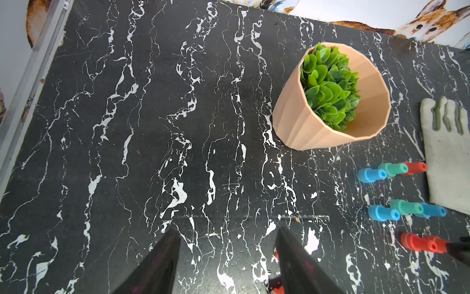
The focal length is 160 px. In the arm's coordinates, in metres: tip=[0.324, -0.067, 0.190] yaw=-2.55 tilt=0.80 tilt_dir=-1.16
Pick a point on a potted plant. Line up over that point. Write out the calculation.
Potted plant: pixel (302, 130)
Where the gripper would land: (209, 213)
Offset right in the image ≈ 0.119 m
Offset up in the image ≈ 0.105 m
Image right, in the arm's axes = (cos(yaw), sin(yaw)) = (cos(-2.55), sin(-2.55)) = (-0.830, -0.558)
Image up, in the arm's axes = (-sin(yaw), cos(yaw)) = (0.558, -0.830)
Move = offset right × image right + offset up × image up = 0.119 × (-0.830, -0.558) + 0.105 × (0.558, -0.830) = (-0.040, -0.154) m
New position = tip + move = (0.324, -0.067) + (-0.040, -0.154) = (0.284, -0.221) m
Distance to move = √((-0.040)² + (-0.154)²) = 0.159 m
Lined up already (within 0.02 m)? 0.159 ≥ 0.02, so no
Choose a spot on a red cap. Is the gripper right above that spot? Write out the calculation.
Red cap: pixel (413, 242)
Where the gripper would land: (209, 213)
Offset right in the image ≈ 0.353 m
Offset up in the image ≈ -0.047 m
Image right, in the arm's axes = (cos(yaw), sin(yaw)) = (cos(-2.55), sin(-2.55)) = (-0.830, -0.558)
Image up, in the arm's axes = (-sin(yaw), cos(yaw)) = (0.558, -0.830)
Move = offset right × image right + offset up × image up = 0.353 × (-0.830, -0.558) + (-0.047) × (0.558, -0.830) = (-0.319, -0.158) m
New position = tip + move = (0.324, -0.067) + (-0.319, -0.158) = (0.005, -0.225) m
Distance to move = √((-0.319)² + (-0.158)²) = 0.356 m
Lined up (within 0.02 m)? 0.356 ≥ 0.02, so no
